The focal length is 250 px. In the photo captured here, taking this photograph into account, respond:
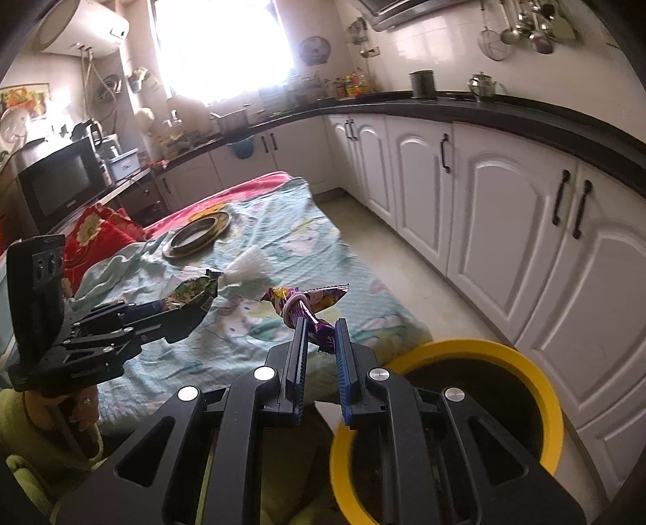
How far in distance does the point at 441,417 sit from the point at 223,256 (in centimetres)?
46.6

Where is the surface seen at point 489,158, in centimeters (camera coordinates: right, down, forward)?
(42.9, -27.3, 48.3)

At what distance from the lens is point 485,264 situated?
2.145 ft

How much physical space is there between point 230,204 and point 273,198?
0.399 feet

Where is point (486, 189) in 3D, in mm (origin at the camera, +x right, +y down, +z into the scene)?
(449, -206, 542)

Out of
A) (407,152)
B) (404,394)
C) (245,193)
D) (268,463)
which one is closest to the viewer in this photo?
(404,394)

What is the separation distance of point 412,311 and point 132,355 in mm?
976

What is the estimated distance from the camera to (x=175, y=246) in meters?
0.501

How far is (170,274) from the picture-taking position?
17.66 inches

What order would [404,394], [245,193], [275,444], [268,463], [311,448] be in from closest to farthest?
[404,394] → [268,463] → [275,444] → [311,448] → [245,193]

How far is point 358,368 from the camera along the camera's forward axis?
3.46 inches

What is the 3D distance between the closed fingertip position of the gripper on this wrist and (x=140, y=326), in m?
0.133

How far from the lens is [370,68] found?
5.137 feet

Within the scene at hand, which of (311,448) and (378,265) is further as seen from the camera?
(378,265)

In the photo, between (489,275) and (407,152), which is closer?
(489,275)

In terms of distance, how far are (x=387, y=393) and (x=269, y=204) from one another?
0.578m

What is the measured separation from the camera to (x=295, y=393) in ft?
0.237

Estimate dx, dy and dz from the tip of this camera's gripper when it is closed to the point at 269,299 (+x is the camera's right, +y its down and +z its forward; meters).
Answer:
(-0.036, -0.013, 0.034)

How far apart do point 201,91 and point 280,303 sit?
92.56 inches

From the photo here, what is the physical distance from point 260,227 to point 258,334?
0.280 meters

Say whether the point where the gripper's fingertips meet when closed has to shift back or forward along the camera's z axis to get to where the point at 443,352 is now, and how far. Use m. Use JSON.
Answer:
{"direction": "forward", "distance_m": 0.140}

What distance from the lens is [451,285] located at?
3.170 ft

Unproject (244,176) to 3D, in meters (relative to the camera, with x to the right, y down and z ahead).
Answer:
(-0.542, -0.621, 1.609)

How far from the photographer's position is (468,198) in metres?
0.631

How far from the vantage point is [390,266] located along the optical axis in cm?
118.6

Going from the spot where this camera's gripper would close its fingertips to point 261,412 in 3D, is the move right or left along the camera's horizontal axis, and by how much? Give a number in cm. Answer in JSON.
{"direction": "left", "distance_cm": 2.0}

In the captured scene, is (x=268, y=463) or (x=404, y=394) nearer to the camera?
(x=404, y=394)
